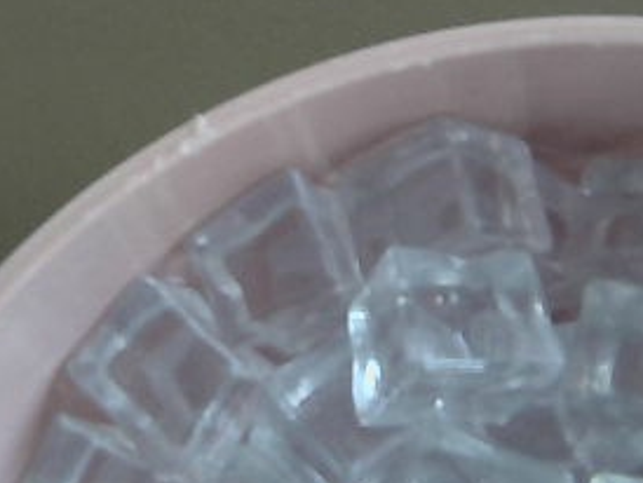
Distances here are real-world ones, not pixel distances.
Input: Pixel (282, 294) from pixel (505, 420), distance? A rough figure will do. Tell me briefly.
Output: About 4 centimetres.
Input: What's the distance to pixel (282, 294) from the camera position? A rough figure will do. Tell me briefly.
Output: 18 centimetres from the camera.
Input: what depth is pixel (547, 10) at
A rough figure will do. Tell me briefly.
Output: That's 23 centimetres.
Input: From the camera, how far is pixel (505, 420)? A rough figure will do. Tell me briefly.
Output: Roughly 18 centimetres from the viewpoint.
